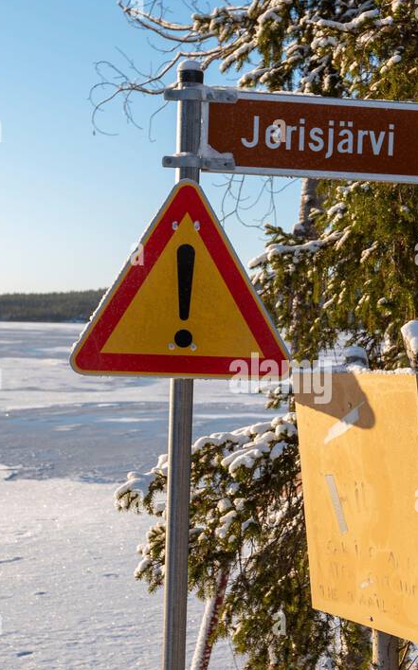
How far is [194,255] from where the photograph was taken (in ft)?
9.06

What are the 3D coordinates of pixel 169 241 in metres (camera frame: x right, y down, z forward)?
(-0.10, -0.25, 2.75)

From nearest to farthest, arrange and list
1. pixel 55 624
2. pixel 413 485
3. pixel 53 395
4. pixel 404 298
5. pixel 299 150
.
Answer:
pixel 413 485
pixel 299 150
pixel 404 298
pixel 55 624
pixel 53 395

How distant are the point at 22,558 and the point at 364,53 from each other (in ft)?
25.3

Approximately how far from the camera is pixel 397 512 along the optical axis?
261cm

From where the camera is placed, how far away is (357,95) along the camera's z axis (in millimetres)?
4494

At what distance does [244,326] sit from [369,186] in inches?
66.8

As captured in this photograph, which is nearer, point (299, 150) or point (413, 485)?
point (413, 485)

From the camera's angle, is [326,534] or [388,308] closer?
[326,534]

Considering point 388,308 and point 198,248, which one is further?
point 388,308

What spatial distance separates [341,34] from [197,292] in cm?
260

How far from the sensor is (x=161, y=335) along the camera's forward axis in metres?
2.74

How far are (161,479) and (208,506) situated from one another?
0.43 metres

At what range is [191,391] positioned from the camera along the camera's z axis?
2.79 meters

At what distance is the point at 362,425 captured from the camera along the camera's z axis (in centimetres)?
278

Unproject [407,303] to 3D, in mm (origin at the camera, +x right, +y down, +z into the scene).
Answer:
(841, -133, 4284)

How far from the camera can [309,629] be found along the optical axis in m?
4.72

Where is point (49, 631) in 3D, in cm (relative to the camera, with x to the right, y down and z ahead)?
(-137, 254, 861)

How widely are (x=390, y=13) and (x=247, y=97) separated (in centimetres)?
188

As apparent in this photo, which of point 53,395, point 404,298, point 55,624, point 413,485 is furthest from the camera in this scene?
point 53,395

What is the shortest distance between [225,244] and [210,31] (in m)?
4.96

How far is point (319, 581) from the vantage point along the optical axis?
3013mm

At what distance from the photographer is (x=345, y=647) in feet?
15.5
